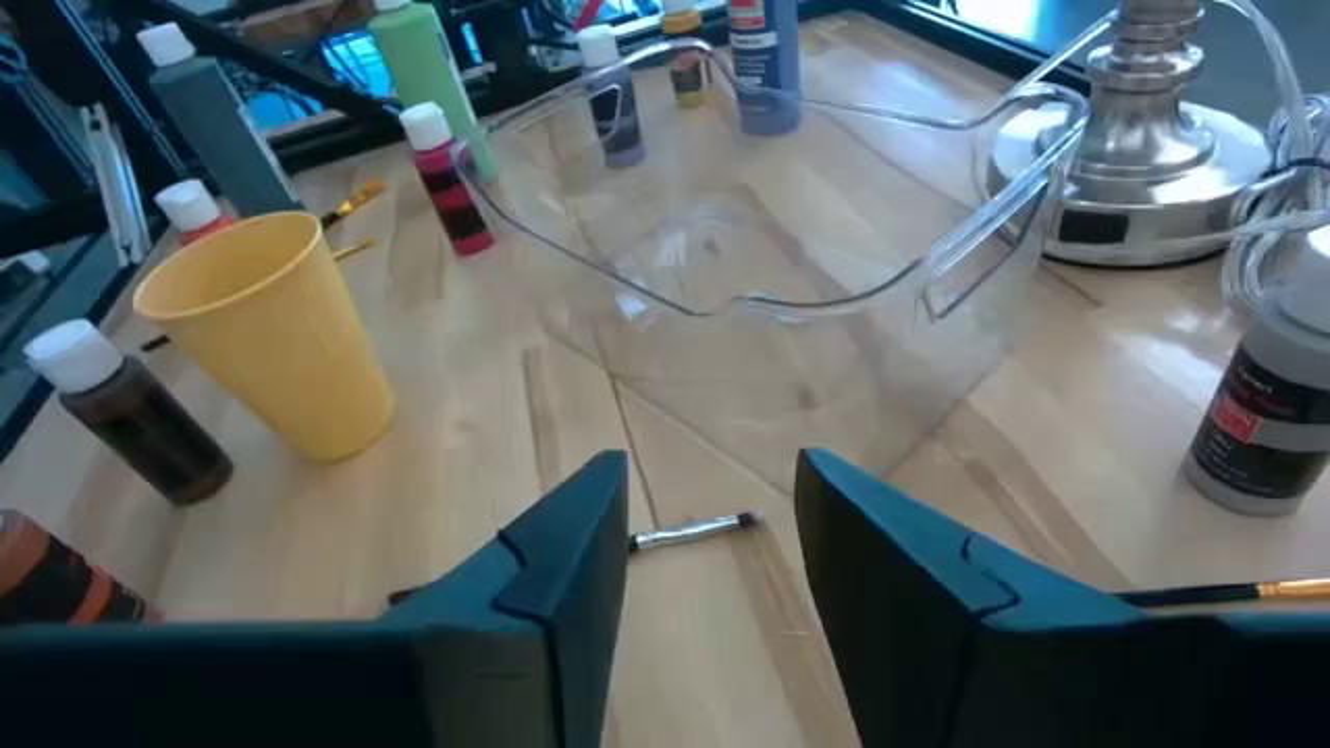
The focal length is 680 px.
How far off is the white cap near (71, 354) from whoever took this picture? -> 278 millimetres
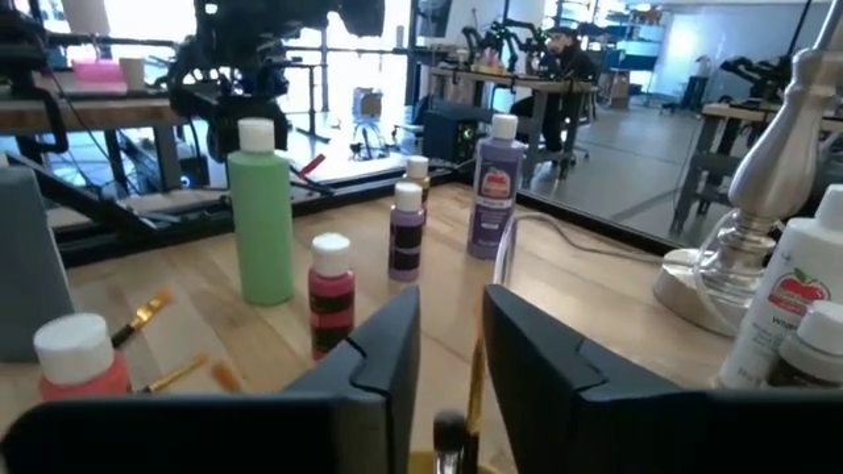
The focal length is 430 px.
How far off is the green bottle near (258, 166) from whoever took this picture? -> 343 millimetres
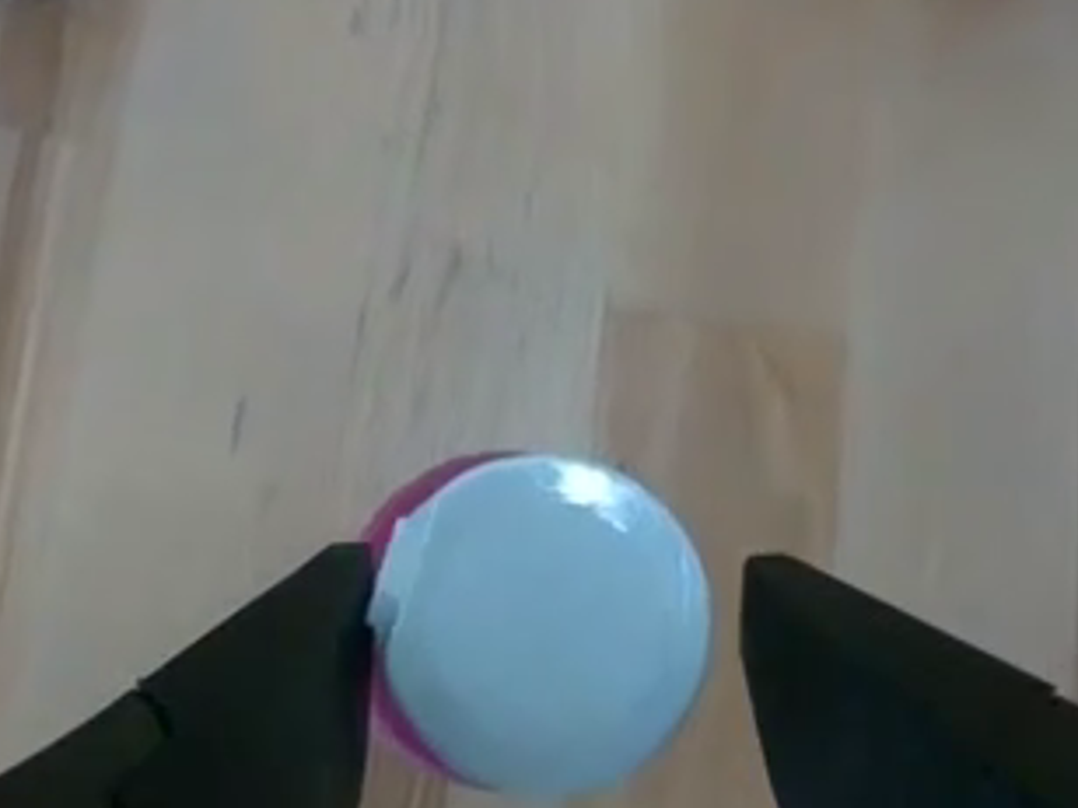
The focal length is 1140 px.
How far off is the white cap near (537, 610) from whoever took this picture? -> 93 millimetres
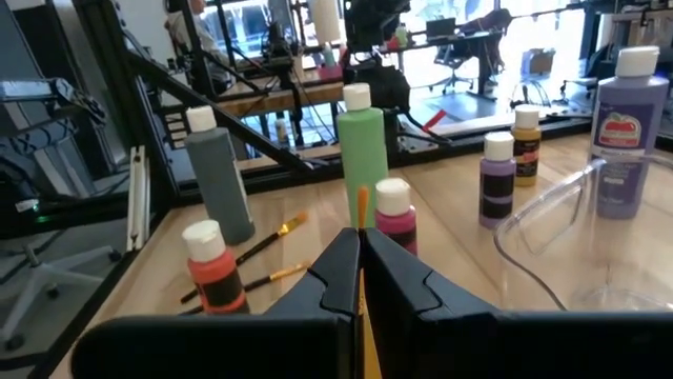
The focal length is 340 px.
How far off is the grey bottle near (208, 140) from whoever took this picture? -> 361 millimetres
